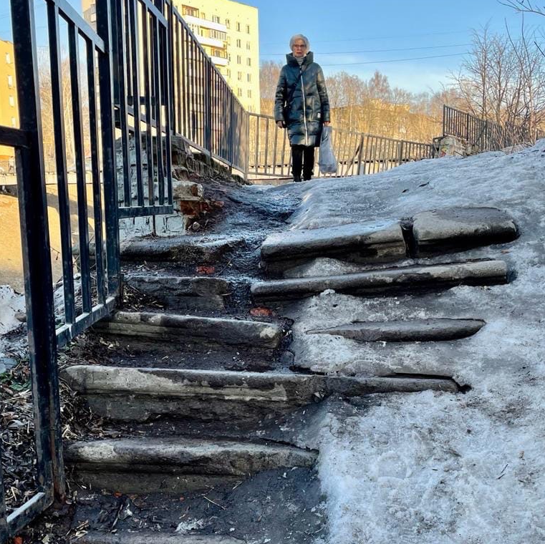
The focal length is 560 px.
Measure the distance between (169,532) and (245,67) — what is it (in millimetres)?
77373

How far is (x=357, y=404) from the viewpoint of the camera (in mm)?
2135

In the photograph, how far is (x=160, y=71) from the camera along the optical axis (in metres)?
3.65

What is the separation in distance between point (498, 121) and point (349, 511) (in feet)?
33.5

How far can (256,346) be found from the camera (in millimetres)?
2663

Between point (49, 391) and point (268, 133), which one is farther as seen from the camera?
point (268, 133)

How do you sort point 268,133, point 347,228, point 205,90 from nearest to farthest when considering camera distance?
point 347,228, point 205,90, point 268,133

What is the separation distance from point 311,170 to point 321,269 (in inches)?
169

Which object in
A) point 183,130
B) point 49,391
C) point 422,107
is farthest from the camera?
point 422,107

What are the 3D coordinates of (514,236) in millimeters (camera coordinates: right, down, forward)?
(1376, -202, 3095)

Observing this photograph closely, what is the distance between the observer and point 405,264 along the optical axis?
3.09 m

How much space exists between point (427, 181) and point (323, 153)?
2738mm

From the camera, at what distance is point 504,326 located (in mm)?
2427

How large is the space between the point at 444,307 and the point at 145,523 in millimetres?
1675

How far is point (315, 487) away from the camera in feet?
5.90

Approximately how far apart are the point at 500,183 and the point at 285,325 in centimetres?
198

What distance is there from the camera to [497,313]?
2548mm

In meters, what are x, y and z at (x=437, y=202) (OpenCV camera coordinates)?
(1.10, -0.46, 3.68)

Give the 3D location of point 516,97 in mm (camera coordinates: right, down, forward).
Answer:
(4419, -3149, 9984)

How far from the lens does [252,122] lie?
2540cm

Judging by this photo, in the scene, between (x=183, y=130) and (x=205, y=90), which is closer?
(x=183, y=130)

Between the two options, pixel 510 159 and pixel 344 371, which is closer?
pixel 344 371

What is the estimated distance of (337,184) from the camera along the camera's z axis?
5.15m
